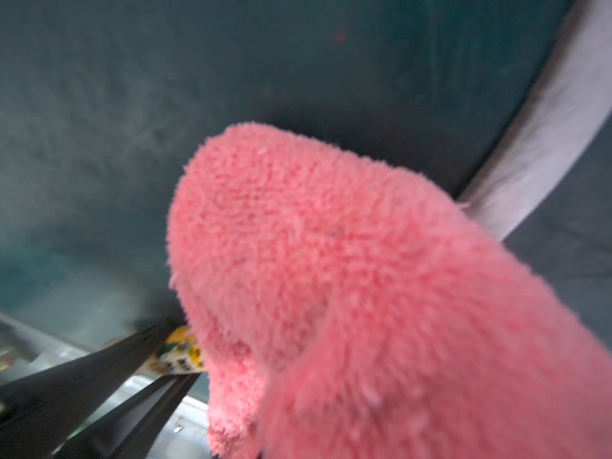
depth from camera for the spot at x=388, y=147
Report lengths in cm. The distance between the lens and the spot at x=388, y=147 is 6.6 centimeters.
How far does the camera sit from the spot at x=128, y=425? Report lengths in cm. The distance from the camera to the spot at x=128, y=425 is 12.7 centimeters.
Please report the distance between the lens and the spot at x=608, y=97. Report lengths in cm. The z-distance from the camera to the spot at x=608, y=97 is 4.6 centimeters.
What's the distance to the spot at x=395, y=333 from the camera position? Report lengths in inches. Looking through the camera, the spot at x=395, y=333 is about 2.6 inches away.
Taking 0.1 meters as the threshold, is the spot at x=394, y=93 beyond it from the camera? No.
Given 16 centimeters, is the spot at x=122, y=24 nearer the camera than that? Yes.
